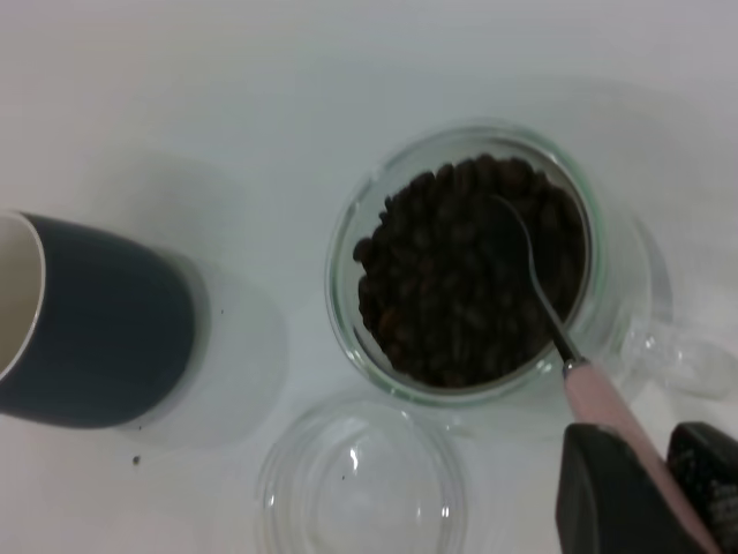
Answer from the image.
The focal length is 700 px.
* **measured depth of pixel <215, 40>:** 15.2 inches.
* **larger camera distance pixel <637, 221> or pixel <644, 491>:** Pixel <637, 221>.
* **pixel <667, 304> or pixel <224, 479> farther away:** Pixel <224, 479>.
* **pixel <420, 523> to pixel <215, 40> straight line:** 10.8 inches.
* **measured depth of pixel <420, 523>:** 10.7 inches.
